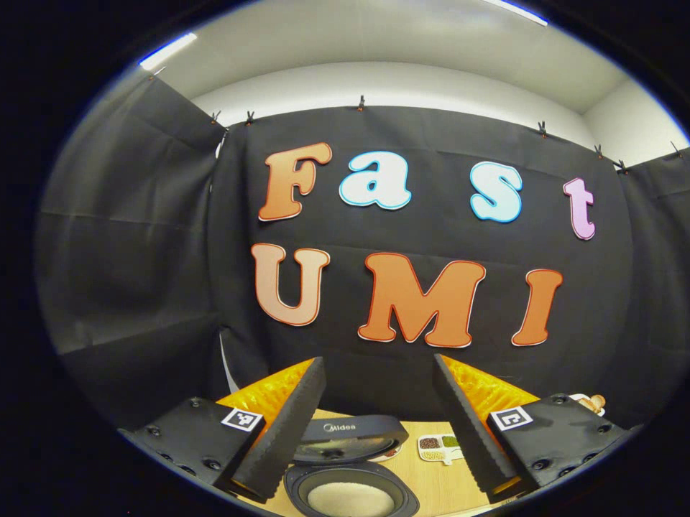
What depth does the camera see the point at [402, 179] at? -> 694 mm
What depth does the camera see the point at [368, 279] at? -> 702 mm
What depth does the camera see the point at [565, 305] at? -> 503 mm
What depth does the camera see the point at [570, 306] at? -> 495 mm
